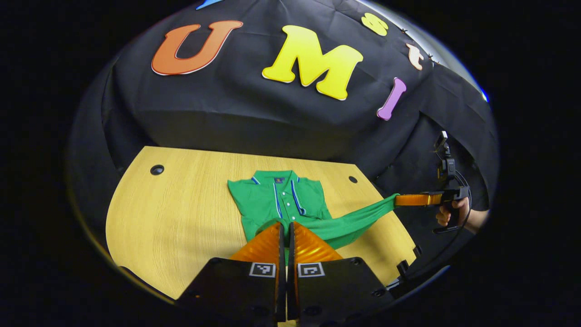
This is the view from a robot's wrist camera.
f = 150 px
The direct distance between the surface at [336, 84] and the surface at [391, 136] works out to 21.2 inches.
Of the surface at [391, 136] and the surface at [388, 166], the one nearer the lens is the surface at [391, 136].
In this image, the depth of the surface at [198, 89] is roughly 13.1 inches.
